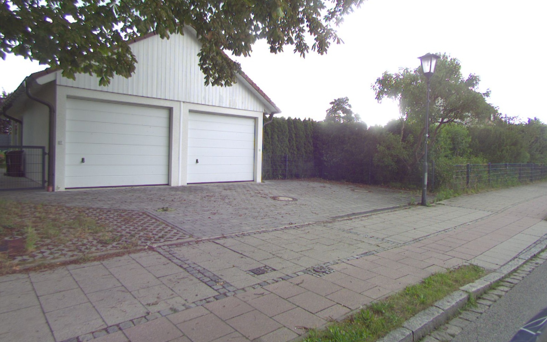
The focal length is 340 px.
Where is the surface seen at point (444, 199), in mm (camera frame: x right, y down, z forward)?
(5350, 849, 11152)

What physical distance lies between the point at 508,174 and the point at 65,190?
59.3 ft

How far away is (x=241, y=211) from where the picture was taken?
287 inches

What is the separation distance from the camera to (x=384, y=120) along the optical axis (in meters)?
17.1

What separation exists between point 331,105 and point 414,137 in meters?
41.8

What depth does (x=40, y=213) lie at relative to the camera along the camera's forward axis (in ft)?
18.9

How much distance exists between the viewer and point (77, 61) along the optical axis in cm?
527

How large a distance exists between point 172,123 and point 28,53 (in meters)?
5.34

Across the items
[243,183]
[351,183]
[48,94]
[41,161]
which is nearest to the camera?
[48,94]

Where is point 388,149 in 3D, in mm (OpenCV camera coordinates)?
(4294, -773, 13152)

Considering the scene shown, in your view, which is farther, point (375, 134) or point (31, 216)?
point (375, 134)

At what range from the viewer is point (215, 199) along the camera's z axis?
8335 mm

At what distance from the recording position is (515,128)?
68.4 feet

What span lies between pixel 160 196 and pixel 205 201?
3.92 ft

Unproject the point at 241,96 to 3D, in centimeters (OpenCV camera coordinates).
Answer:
(-111, -247, 1173)

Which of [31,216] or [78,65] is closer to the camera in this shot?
[78,65]

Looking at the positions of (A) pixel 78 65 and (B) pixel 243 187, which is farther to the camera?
(B) pixel 243 187

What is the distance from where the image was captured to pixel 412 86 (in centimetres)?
1128

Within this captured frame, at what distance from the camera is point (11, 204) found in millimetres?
6165

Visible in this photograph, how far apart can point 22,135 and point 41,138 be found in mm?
4091

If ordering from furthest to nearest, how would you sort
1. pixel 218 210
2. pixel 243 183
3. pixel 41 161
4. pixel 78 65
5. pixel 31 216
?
pixel 243 183, pixel 41 161, pixel 218 210, pixel 31 216, pixel 78 65

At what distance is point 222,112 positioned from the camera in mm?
11458

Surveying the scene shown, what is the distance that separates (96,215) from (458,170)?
44.0 feet
